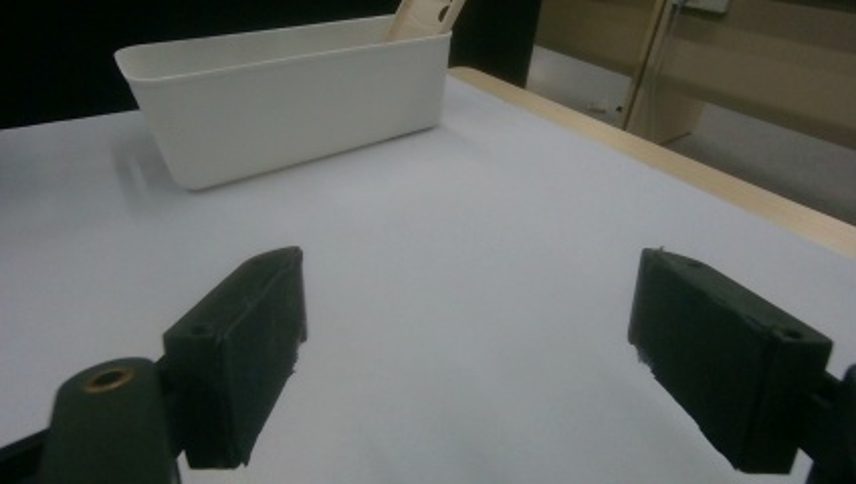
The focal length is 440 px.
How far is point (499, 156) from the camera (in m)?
0.420
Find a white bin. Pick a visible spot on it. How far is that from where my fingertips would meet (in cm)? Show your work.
Where the fingertips would meet: pixel (461, 267), depth ≈ 11.2 cm
White bin: pixel (259, 101), depth ≈ 34.2 cm
Ahead = object depth − fingertip depth = 34.2 − 11.2 = 23.0 cm
Right of the fingertips ≈ -14.0 cm
Down from the fingertips ≈ -11.6 cm
Distance = √(ahead² + right² + down²) = √(23.0² + (-14.0)² + (-11.6)²) = 29.3 cm
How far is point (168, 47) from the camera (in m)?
0.373
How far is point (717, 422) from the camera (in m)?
0.076
